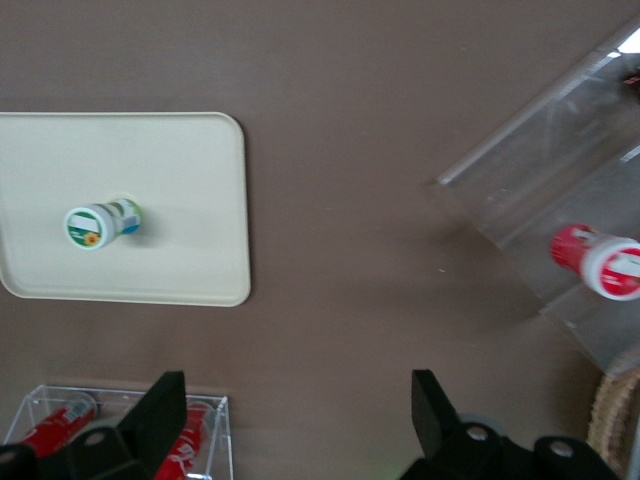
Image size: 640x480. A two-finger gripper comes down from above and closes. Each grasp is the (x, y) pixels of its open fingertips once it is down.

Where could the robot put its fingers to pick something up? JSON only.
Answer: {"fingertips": [[87, 196], [112, 251]]}

